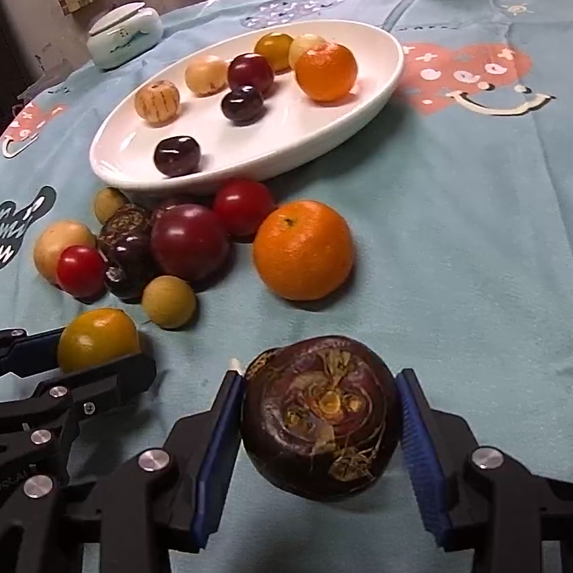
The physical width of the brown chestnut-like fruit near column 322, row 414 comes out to 42 millimetres.
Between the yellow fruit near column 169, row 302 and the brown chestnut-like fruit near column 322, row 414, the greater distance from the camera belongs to the yellow fruit.
